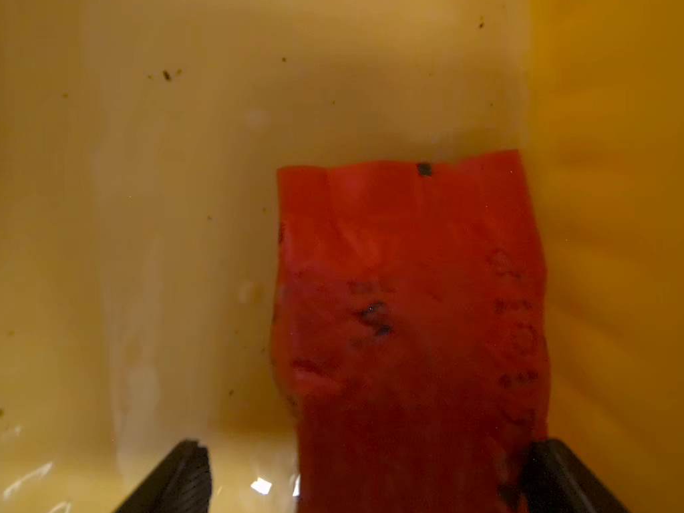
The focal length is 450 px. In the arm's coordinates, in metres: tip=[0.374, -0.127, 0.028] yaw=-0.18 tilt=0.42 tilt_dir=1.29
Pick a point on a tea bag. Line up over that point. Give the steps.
Tea bag: pixel (409, 331)
Going straight down, the gripper lands at: (372, 458)
Gap right in the picture ≈ 0.006 m
Gap up in the picture ≈ 0.029 m
Picture right, in the arm's axes = (cos(yaw), sin(yaw)) = (cos(-0.18), sin(-0.18)) = (0.984, -0.179)
Picture up, in the arm's axes = (-sin(yaw), cos(yaw)) = (0.179, 0.984)
Move = gap right · picture right + gap up · picture up = 0.006 · (0.984, -0.179) + 0.029 · (0.179, 0.984) = (0.011, 0.027) m
Goal = tip + move = (0.374, -0.127) + (0.011, 0.027) = (0.385, -0.100) m
Length of the move = √(0.011² + 0.027²) = 0.029 m
Lined up already (within 0.02 m)? 0.029 ≥ 0.02, so no
